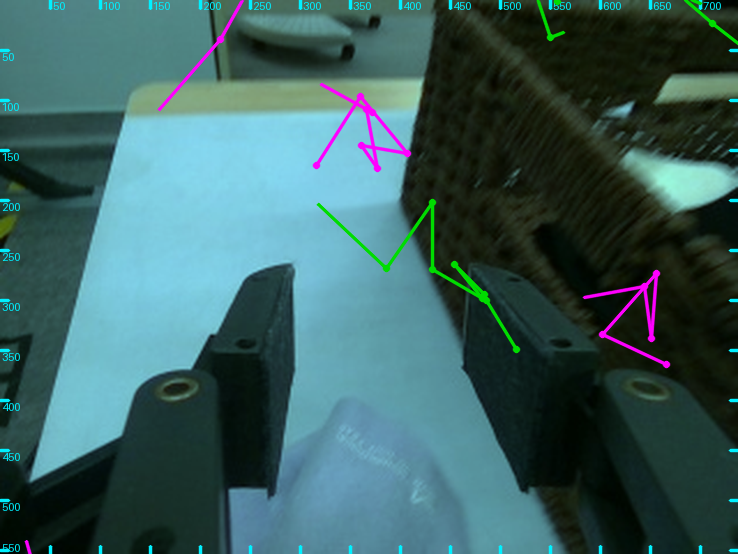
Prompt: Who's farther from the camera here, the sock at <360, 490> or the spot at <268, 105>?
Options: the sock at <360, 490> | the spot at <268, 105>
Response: the spot at <268, 105>

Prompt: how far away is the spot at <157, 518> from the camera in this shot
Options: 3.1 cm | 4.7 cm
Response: 4.7 cm

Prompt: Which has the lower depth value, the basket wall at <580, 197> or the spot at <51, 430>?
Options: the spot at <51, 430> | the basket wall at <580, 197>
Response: the basket wall at <580, 197>

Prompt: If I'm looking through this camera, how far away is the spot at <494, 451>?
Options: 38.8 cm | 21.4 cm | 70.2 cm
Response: 21.4 cm

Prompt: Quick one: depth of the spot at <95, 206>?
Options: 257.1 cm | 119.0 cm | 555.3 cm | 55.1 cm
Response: 119.0 cm

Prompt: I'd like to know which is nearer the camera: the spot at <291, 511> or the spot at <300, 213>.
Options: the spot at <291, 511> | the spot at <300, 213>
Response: the spot at <291, 511>

